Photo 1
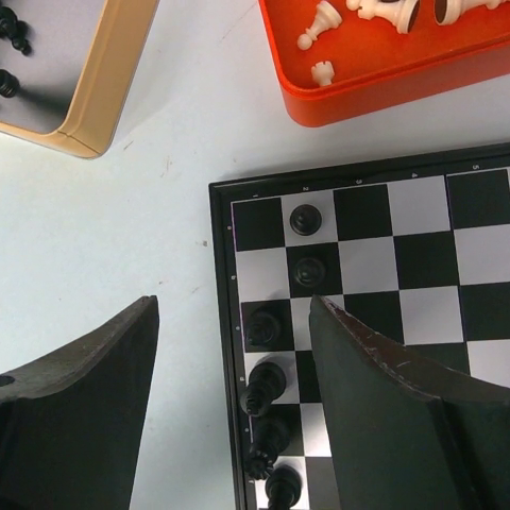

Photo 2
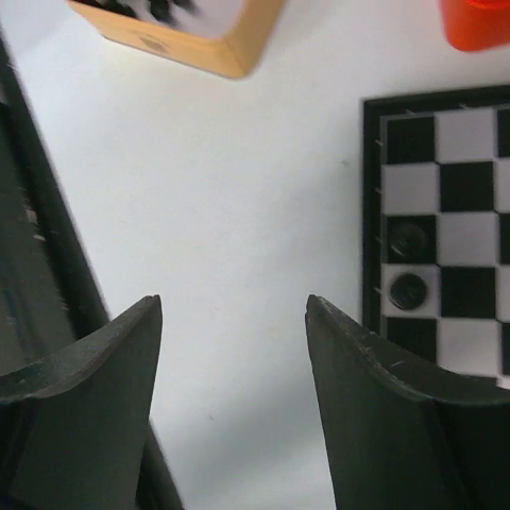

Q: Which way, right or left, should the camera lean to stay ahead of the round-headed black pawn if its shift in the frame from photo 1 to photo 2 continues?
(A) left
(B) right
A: B
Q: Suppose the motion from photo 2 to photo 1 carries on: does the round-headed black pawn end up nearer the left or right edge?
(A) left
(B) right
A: A
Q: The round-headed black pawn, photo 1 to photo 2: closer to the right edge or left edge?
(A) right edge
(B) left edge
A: A
